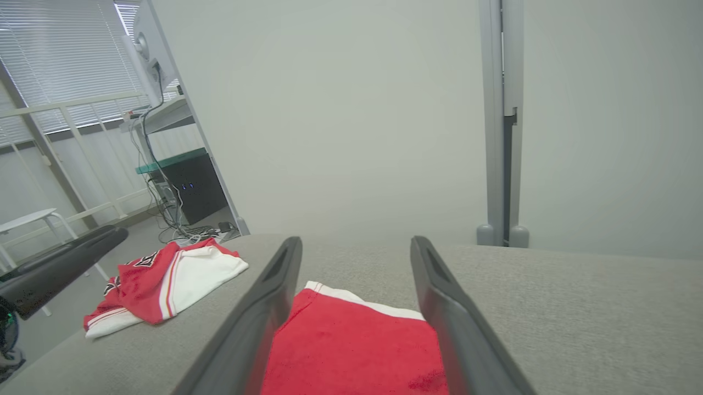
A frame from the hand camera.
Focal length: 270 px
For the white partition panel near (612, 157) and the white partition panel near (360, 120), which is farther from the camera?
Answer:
the white partition panel near (360, 120)
